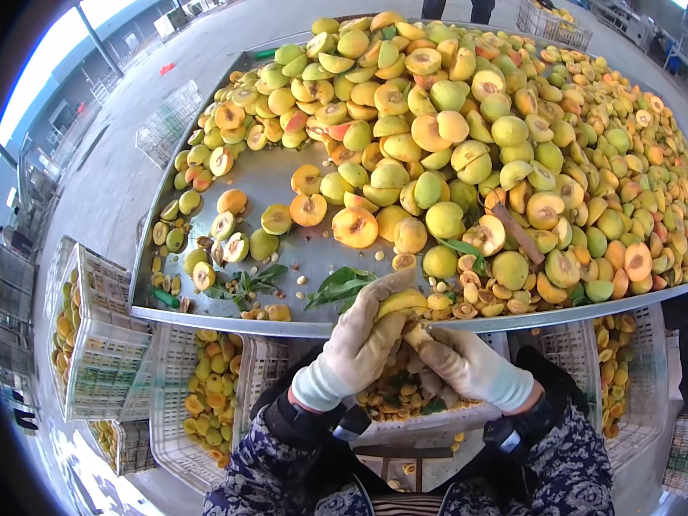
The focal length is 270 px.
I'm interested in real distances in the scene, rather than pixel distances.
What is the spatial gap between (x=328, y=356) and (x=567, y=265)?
38.5 cm

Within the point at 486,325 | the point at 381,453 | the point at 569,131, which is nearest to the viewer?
the point at 486,325

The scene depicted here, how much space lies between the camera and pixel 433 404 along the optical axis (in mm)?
527

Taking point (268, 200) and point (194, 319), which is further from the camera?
point (268, 200)

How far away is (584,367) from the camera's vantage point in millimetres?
416

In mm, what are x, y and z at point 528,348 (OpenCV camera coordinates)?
(434, 220, 490)

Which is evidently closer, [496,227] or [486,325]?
[486,325]

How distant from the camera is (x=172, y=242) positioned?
1.740ft

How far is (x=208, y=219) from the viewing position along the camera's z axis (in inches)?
21.86

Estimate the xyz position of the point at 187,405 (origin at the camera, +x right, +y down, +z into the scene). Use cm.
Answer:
(-55.1, 48.7, 68.0)

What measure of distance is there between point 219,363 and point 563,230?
92.5 centimetres

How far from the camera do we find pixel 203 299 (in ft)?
1.572

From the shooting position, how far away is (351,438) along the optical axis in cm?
24.7

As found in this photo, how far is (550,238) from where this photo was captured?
1.078 feet

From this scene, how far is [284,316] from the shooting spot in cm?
42.2

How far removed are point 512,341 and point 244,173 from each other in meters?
0.851

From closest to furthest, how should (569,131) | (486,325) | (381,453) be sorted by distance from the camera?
(486,325), (569,131), (381,453)

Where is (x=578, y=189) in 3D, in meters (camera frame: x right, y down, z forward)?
(0.402, -0.125, 0.313)

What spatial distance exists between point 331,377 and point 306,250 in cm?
27.3

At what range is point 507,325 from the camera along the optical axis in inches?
12.04

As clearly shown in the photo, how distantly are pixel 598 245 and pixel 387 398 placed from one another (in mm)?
571

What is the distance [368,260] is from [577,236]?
383 mm

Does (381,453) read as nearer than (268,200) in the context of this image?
No
